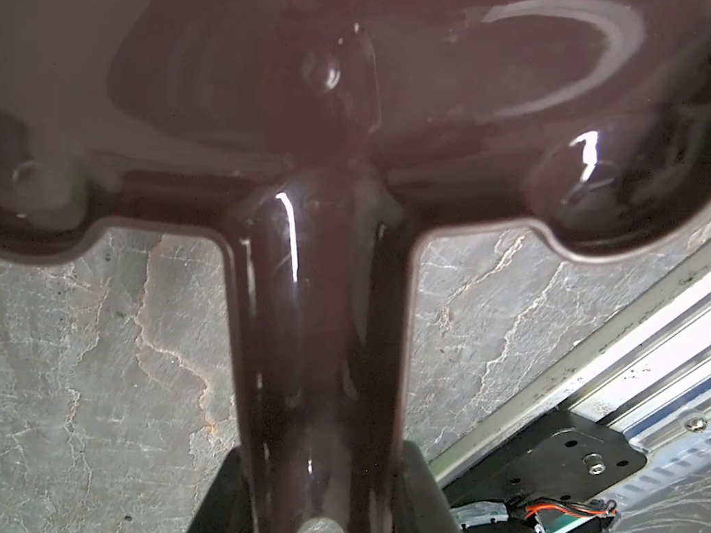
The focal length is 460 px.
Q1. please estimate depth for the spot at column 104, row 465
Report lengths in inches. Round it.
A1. around 10 in

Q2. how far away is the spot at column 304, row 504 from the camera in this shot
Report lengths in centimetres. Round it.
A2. around 8 cm

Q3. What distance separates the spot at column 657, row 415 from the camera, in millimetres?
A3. around 260 mm

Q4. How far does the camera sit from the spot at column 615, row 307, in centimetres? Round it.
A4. around 21 cm

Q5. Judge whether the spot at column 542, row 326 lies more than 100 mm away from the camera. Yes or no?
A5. yes

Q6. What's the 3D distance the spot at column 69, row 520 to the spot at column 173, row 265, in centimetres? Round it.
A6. around 22 cm

